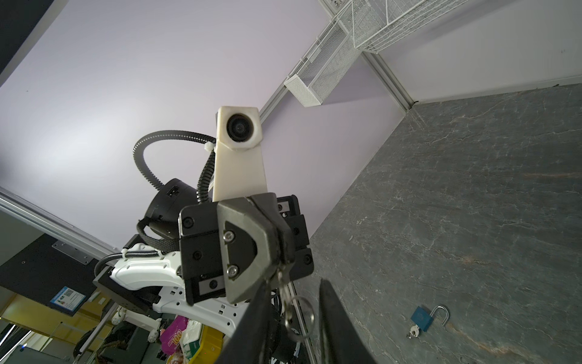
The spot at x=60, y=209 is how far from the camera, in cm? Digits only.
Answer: 60.1
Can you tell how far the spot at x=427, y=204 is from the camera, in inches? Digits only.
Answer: 17.9
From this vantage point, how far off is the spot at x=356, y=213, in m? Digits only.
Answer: 0.623
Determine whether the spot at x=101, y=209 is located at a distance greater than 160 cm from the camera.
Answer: no
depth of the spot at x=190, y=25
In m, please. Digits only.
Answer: 0.591
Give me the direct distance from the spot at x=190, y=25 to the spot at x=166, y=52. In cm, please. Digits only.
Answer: 9.9
